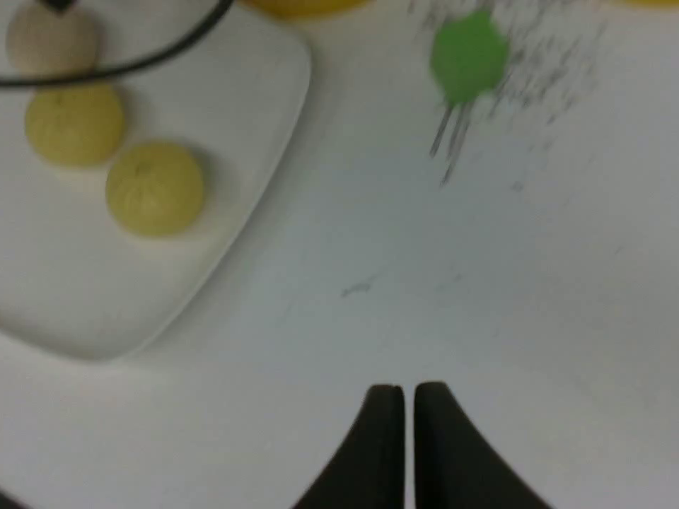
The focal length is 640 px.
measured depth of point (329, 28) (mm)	414
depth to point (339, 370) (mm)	347
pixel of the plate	(230, 107)
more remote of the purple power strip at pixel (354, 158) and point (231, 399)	Not in view.
